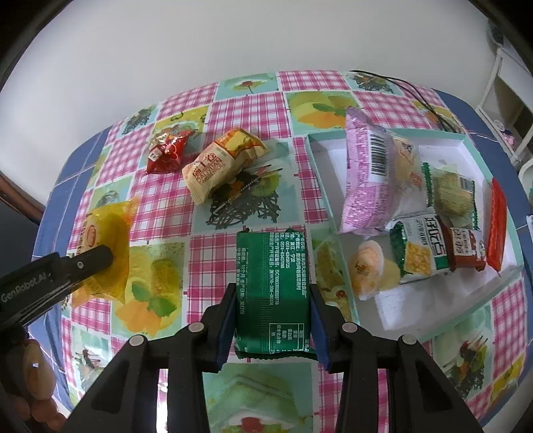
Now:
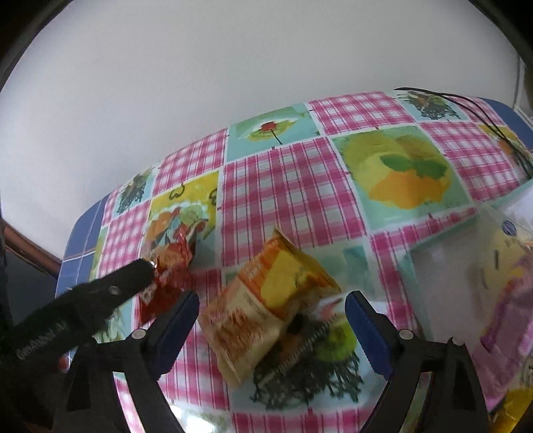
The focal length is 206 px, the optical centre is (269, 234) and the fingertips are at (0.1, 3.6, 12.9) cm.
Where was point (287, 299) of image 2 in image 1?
[237, 147]
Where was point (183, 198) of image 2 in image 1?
[182, 119]
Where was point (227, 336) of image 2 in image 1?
[202, 167]
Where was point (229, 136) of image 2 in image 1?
[218, 86]
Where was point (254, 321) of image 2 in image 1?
[219, 158]
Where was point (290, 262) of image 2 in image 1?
[242, 134]
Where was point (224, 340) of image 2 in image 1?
[199, 170]
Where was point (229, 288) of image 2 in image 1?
[207, 148]
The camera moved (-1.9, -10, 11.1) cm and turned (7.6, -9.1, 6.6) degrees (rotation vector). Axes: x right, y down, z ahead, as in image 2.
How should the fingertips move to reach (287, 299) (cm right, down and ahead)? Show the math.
In image 1: (237, 147)
Lens distortion: too large to triangulate
Depth ≈ 11.1 cm
Right of the camera ≈ 1.0 cm
Down from the camera ≈ 3.7 cm
Offset = (right, down, depth) - fingertips = (1.0, 3.7, 11.1) - (0.1, 3.6, 12.9) = (0.9, 0.1, -1.8) cm
Is that point where the fingertips would close? yes
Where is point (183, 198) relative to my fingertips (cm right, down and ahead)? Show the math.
In image 1: (182, 119)
Lens distortion: too large to triangulate
Depth ≈ 23.4 cm
Right of the camera ≈ -10.6 cm
Down from the camera ≈ -4.5 cm
Offset = (right, down, depth) - fingertips = (-10.6, -4.5, 23.4) - (0.1, 3.6, 12.9) = (-10.7, -8.1, 10.5) cm
Is that point where the fingertips would close? no
